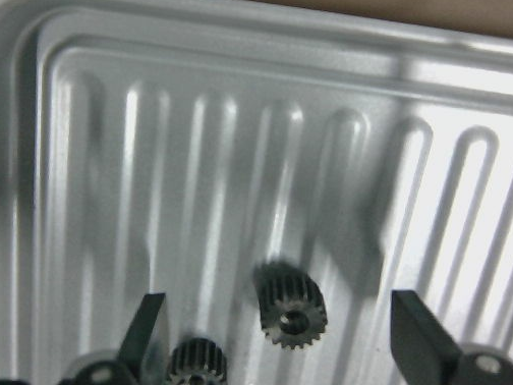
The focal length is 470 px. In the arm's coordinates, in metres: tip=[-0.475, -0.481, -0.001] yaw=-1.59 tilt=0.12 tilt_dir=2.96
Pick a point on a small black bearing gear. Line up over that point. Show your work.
Small black bearing gear: at (291, 300)
Where the gripper would land: (278, 314)
Error right in the picture: about 0.004 m
Error up in the picture: about 0.012 m
Picture right, in the arm's axes = (cos(yaw), sin(yaw)) = (cos(-1.59), sin(-1.59)) = (-0.019, -1.000)
Picture up, in the arm's axes = (-sin(yaw), cos(yaw)) = (1.000, -0.019)
Move = error right * picture right + error up * picture up = 0.004 * (-0.019, -1.000) + 0.012 * (1.000, -0.019) = (0.012, -0.004) m
Target = tip + move = (-0.475, -0.481) + (0.012, -0.004) = (-0.463, -0.485) m
Length of the move = sqrt(0.012^2 + (-0.004)^2) = 0.013 m
Lined up already (within 0.02 m)? 0.013 < 0.02, so yes
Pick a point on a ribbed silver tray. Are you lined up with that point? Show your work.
Ribbed silver tray: at (166, 141)
Where the gripper would land: (278, 314)
Error right in the picture: about -0.033 m
Error up in the picture: about 0.061 m
Picture right, in the arm's axes = (cos(yaw), sin(yaw)) = (cos(-1.59), sin(-1.59)) = (-0.019, -1.000)
Picture up, in the arm's axes = (-sin(yaw), cos(yaw)) = (1.000, -0.019)
Move = error right * picture right + error up * picture up = -0.033 * (-0.019, -1.000) + 0.061 * (1.000, -0.019) = (0.062, 0.032) m
Target = tip + move = (-0.475, -0.481) + (0.062, 0.032) = (-0.413, -0.449) m
Length of the move = sqrt(0.062^2 + 0.032^2) = 0.070 m
Lined up (within 0.02 m)? 0.070 >= 0.02, so no
